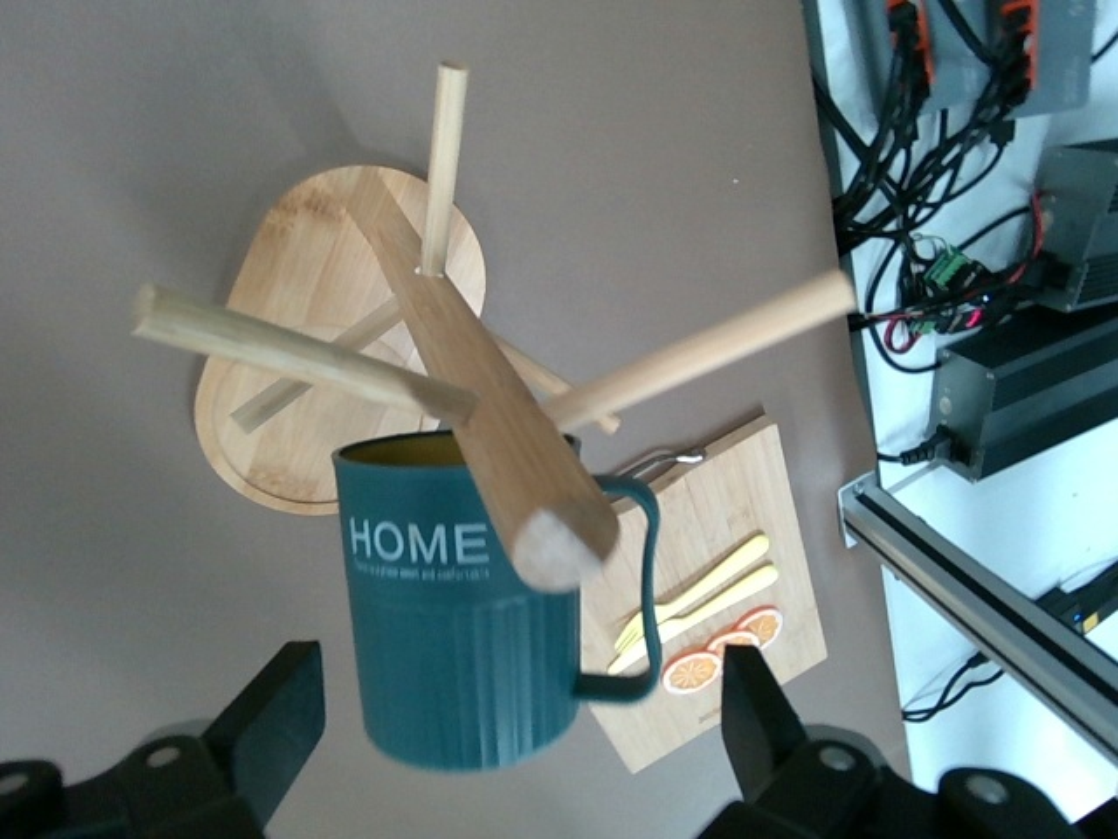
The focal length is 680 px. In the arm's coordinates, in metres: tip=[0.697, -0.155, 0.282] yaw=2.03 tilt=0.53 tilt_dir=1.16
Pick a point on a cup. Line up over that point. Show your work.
Cup: at (472, 680)
Going straight down, the gripper lands at: (484, 591)
Offset right in the image ≈ -0.007 m
Offset up in the image ≈ -0.026 m
Image right, in the arm's axes = (cos(yaw), sin(yaw)) = (cos(2.03), sin(2.03)) = (-0.443, 0.896)
Image up, in the arm's axes = (-sin(yaw), cos(yaw)) = (-0.896, -0.443)
Move = offset right × image right + offset up × image up = -0.007 × (-0.443, 0.896) + (-0.026) × (-0.896, -0.443) = (0.026, 0.005) m
Goal = tip + move = (0.697, -0.155) + (0.026, 0.005) = (0.723, -0.150) m
Length of the move = √(0.026² + 0.005²) = 0.026 m
Already lined up (within 0.02 m)? 0.026 ≥ 0.02, so no
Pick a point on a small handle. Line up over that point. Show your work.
Small handle: at (596, 686)
Going straight down, the gripper lands at: (484, 591)
Offset right in the image ≈ 0.033 m
Offset up in the image ≈ -0.050 m
Image right, in the arm's axes = (cos(yaw), sin(yaw)) = (cos(2.03), sin(2.03)) = (-0.443, 0.896)
Image up, in the arm's axes = (-sin(yaw), cos(yaw)) = (-0.896, -0.443)
Move = offset right × image right + offset up × image up = 0.033 × (-0.443, 0.896) + (-0.050) × (-0.896, -0.443) = (0.030, 0.052) m
Goal = tip + move = (0.697, -0.155) + (0.030, 0.052) = (0.727, -0.103) m
Length of the move = √(0.030² + 0.052²) = 0.060 m
Already lined up (within 0.02 m)? 0.060 ≥ 0.02, so no
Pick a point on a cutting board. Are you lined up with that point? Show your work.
Cutting board: at (724, 499)
Going straight down, the gripper lands at: (484, 591)
Offset right in the image ≈ 0.248 m
Offset up in the image ≈ -0.176 m, after correcting for the viewing angle (in raw pixels, the point is above the landing spot)
Image right, in the arm's axes = (cos(yaw), sin(yaw)) = (cos(2.03), sin(2.03)) = (-0.443, 0.896)
Image up, in the arm's axes = (-sin(yaw), cos(yaw)) = (-0.896, -0.443)
Move = offset right × image right + offset up × image up = 0.248 × (-0.443, 0.896) + (-0.176) × (-0.896, -0.443) = (0.048, 0.300) m
Goal = tip + move = (0.697, -0.155) + (0.048, 0.300) = (0.745, 0.145) m
Length of the move = √(0.048² + 0.300²) = 0.304 m
Lined up (within 0.02 m)? 0.304 ≥ 0.02, so no
